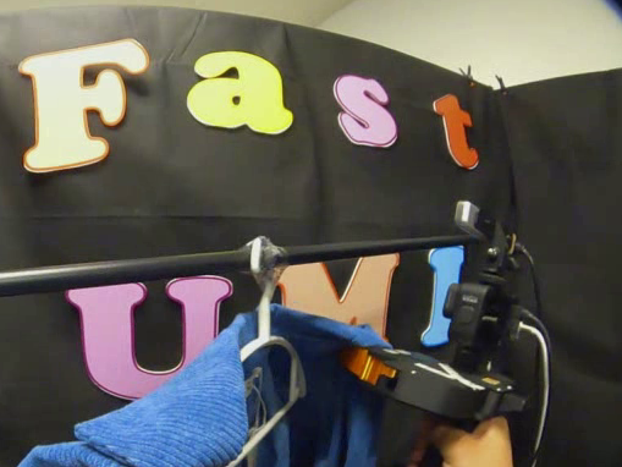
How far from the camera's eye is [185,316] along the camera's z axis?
27.52 inches

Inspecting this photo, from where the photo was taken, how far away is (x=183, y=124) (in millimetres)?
723

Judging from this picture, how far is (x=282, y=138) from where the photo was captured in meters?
0.82

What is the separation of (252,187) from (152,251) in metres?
0.24

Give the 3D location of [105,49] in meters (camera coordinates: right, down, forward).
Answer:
(-0.373, -0.460, 0.662)

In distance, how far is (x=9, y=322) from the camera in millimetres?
503

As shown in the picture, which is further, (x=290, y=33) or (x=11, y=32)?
(x=290, y=33)

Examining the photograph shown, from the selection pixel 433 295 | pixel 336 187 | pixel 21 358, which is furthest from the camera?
pixel 433 295

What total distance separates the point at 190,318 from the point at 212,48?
0.67 metres

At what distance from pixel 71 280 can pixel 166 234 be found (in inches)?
19.09

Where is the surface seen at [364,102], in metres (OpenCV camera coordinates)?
(0.165, -0.370, 0.952)

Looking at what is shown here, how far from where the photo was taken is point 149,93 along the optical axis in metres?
0.70

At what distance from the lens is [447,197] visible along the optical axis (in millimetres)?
1059

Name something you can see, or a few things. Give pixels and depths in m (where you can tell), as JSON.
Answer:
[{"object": "white hanger", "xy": [264, 322]}, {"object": "black rail", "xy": [39, 281], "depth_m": 0.193}, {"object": "blue sweater", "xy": [198, 421]}]

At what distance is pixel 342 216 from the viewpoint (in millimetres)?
860

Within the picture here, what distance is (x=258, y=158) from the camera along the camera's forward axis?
785 millimetres

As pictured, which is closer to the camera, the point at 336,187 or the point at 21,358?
the point at 21,358

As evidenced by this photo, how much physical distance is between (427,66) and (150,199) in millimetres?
1025
